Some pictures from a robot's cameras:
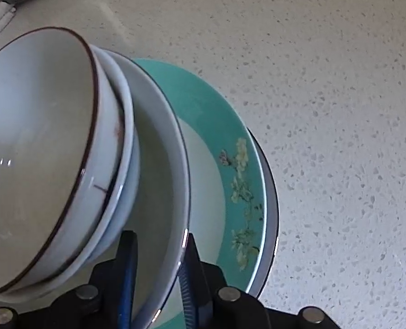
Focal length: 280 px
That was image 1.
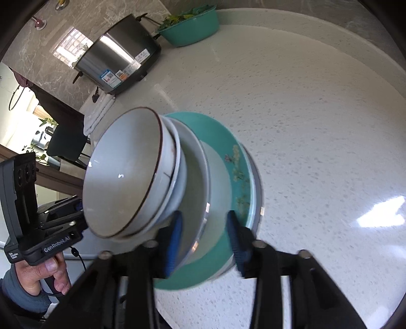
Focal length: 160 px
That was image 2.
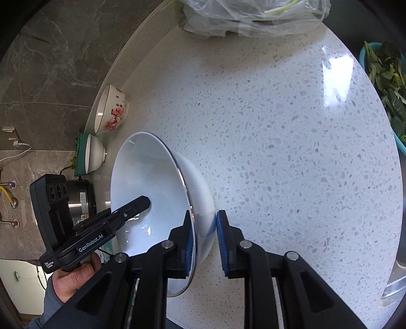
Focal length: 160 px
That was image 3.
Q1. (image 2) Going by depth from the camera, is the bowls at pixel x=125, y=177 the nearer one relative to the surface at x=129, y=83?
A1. yes

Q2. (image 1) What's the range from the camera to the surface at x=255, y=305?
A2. 7.4 cm

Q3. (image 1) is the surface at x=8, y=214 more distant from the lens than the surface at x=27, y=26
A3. no

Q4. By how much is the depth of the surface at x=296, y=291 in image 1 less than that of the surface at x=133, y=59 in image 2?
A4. 13.9 cm

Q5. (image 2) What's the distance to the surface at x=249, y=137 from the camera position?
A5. 18.1 cm

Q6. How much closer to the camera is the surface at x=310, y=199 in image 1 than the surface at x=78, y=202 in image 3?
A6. 26.7 cm

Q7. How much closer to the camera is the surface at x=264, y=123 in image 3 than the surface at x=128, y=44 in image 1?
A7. 12.2 cm

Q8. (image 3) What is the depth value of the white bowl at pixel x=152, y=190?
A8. 17.8 cm

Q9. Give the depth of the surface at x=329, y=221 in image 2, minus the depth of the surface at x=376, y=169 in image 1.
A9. -4.2 cm

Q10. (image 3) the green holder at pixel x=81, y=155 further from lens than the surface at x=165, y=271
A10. yes

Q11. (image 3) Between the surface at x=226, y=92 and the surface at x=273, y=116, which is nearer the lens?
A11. the surface at x=273, y=116

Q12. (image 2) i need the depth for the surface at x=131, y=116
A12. 12.5 cm

